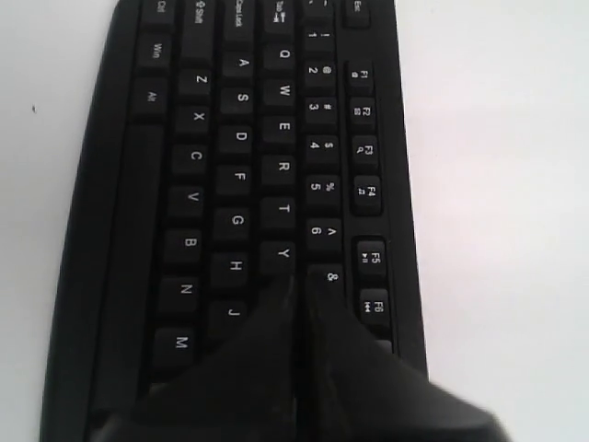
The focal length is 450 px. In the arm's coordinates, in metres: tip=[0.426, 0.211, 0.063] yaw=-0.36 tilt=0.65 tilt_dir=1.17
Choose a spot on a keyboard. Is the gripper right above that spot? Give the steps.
Keyboard: at (244, 157)
Where the gripper would land: (288, 332)
Gap right in the picture ≈ -0.020 m
Gap up in the picture ≈ 0.073 m
Picture right, in the arm's axes = (cos(yaw), sin(yaw)) = (cos(-0.36), sin(-0.36)) = (0.936, -0.352)
Picture up, in the arm's axes = (-sin(yaw), cos(yaw)) = (0.352, 0.936)
Move = gap right · picture right + gap up · picture up = -0.020 · (0.936, -0.352) + 0.073 · (0.352, 0.936) = (0.007, 0.075) m
Goal = tip + move = (0.426, 0.211) + (0.007, 0.075) = (0.433, 0.286) m
Distance to move = √(0.007² + 0.075²) = 0.075 m
Lined up (within 0.02 m)? 0.075 ≥ 0.02, so no
